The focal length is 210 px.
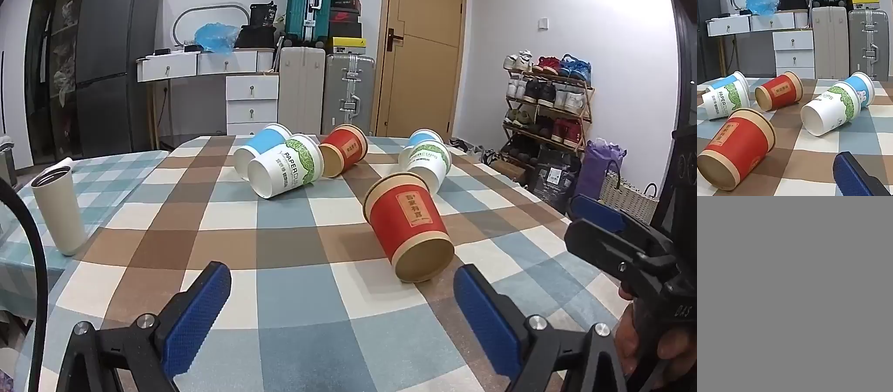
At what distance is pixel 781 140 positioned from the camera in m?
0.334

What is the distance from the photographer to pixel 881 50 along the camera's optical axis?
1672mm

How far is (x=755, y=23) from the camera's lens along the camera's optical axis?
5.810 feet

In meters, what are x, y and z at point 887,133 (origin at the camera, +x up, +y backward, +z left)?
(-0.059, -0.339, -0.161)

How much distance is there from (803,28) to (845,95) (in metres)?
1.547

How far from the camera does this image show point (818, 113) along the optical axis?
1.042ft

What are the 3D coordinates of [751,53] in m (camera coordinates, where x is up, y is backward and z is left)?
(0.493, -2.295, 0.478)

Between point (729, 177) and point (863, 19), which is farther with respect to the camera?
point (863, 19)

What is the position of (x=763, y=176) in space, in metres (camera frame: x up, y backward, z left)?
(-0.097, -0.248, 0.036)

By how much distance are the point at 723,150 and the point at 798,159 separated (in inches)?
4.50

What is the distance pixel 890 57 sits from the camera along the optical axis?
216.9 centimetres

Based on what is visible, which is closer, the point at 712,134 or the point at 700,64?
the point at 712,134

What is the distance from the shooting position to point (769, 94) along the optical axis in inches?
16.74

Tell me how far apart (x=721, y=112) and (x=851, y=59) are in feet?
5.093

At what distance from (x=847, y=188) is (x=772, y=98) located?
0.341m

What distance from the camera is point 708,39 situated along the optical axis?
198.9cm

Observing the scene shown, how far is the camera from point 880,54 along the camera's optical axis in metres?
1.686

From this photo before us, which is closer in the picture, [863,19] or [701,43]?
[863,19]

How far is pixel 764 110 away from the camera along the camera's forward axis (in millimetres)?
449

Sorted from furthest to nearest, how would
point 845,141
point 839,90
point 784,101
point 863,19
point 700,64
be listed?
point 700,64 > point 863,19 > point 784,101 > point 839,90 > point 845,141

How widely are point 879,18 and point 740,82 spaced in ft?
5.149

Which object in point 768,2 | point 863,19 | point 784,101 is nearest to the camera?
point 784,101

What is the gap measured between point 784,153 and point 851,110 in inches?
5.18
